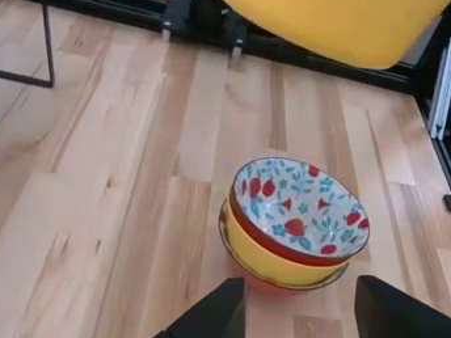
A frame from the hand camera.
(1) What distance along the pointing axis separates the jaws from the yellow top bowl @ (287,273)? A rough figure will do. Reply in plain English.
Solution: Along the tool axis, the yellow top bowl @ (287,273) sits beyond the tool tip by 0.20 meters.
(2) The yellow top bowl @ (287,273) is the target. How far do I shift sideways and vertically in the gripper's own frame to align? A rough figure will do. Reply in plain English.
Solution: The in-plane displacement from the gripper axis to the yellow top bowl @ (287,273) amounts to 0.01 meters to the right and 0.09 meters down.
